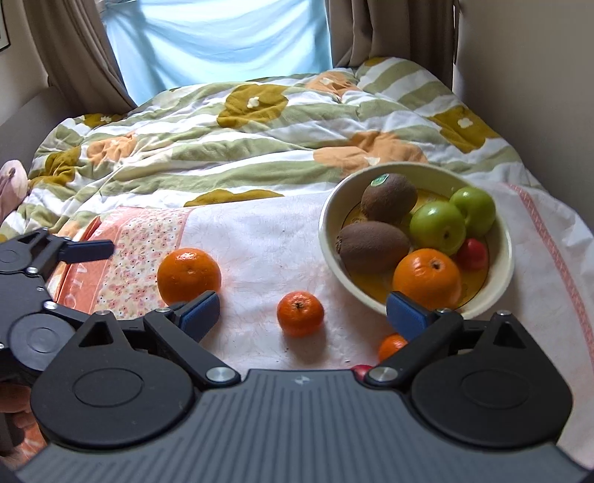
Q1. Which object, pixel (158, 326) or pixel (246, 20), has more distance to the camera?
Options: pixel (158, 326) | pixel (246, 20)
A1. pixel (246, 20)

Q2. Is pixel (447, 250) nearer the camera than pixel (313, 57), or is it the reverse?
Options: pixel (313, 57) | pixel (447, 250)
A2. pixel (447, 250)

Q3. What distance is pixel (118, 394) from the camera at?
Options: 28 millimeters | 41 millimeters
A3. 41 millimeters

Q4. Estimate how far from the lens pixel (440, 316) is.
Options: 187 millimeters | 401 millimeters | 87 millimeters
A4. 87 millimeters

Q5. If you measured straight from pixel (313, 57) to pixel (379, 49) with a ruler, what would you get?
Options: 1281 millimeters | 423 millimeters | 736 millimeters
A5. 423 millimeters

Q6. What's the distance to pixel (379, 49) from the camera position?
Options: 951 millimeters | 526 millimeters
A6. 951 millimeters

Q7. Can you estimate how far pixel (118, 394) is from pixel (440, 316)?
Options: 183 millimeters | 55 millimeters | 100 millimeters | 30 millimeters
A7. 100 millimeters

